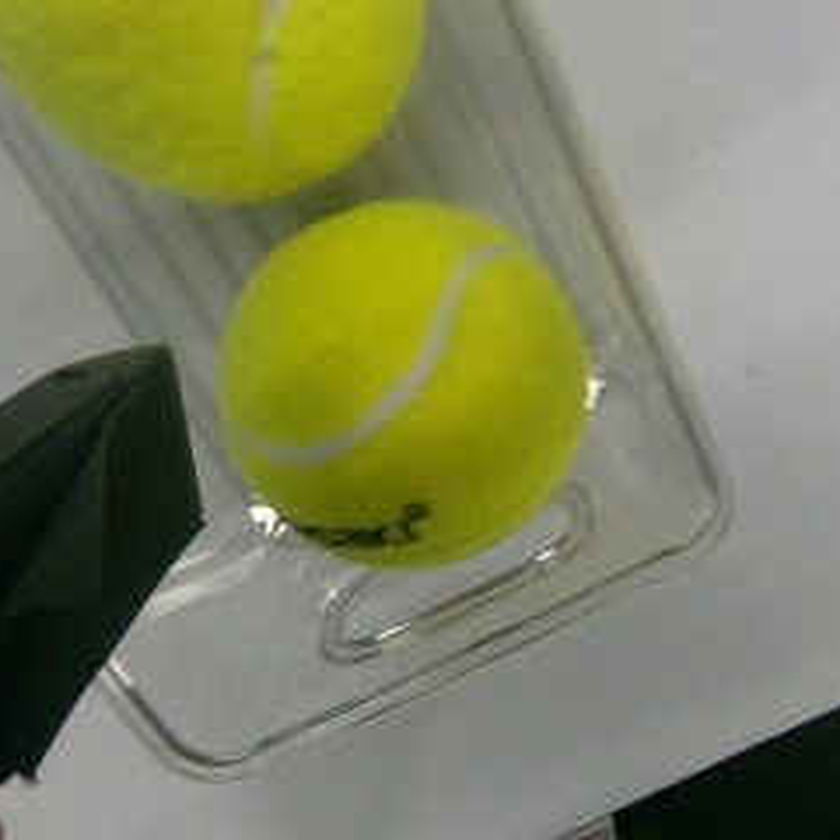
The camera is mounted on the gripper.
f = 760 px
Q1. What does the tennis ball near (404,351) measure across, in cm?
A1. 6.0 cm.

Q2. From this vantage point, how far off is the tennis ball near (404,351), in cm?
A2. 11.5 cm.

